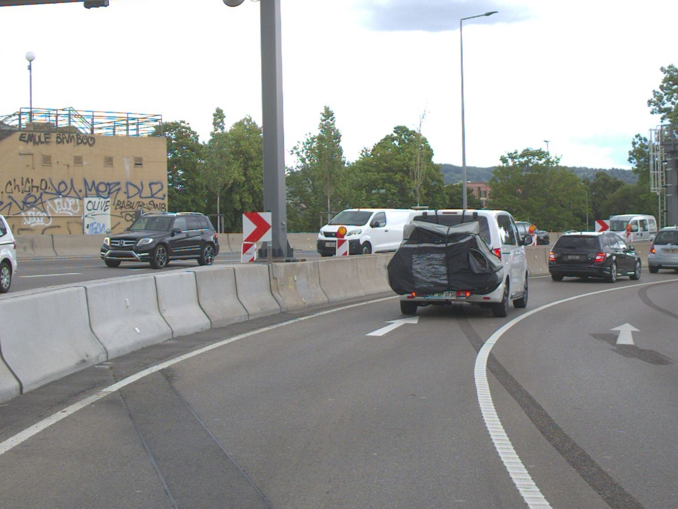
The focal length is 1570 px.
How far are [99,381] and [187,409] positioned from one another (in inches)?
92.9

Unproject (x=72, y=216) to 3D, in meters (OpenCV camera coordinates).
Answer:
(-9.92, -1.39, 58.29)

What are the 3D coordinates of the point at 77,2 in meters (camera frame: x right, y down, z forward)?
(-5.17, -4.95, 31.00)

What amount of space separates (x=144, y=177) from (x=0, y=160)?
618 centimetres

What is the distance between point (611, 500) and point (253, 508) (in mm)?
2101

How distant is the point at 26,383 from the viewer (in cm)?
1403

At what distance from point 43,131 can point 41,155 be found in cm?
90

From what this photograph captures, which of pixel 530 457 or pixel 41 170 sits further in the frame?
pixel 41 170

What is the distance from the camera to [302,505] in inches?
349

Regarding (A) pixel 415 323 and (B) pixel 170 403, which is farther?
(A) pixel 415 323

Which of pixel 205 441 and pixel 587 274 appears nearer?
pixel 205 441

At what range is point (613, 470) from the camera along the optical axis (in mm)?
10311

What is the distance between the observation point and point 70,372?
50.7 feet

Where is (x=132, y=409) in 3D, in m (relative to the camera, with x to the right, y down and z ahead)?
(-1.77, 1.31, 13.42)

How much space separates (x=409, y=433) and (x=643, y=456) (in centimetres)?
181

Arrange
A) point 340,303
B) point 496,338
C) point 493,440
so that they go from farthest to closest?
point 340,303 > point 496,338 > point 493,440

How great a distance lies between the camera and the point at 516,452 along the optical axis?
11.0 m

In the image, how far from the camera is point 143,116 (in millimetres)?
60540

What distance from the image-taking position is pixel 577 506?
29.3 ft

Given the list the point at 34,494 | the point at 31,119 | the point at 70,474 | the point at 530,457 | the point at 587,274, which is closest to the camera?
the point at 34,494

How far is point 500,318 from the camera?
27.1 meters

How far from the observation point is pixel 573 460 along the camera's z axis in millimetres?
10703

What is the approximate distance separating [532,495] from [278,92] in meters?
21.1
